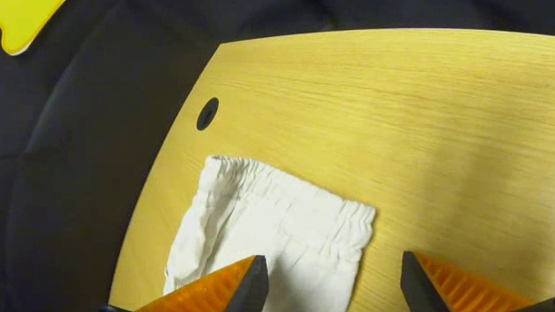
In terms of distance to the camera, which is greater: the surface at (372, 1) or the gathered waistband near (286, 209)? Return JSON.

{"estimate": "surface at (372, 1)"}

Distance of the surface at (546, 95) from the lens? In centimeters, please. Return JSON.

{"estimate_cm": 11.4}

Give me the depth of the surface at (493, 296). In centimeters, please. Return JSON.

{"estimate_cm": 7.7}

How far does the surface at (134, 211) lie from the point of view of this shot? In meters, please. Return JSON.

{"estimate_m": 0.487}

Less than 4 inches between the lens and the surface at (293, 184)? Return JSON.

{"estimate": false}

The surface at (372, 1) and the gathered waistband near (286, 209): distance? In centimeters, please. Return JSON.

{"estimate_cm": 44.3}

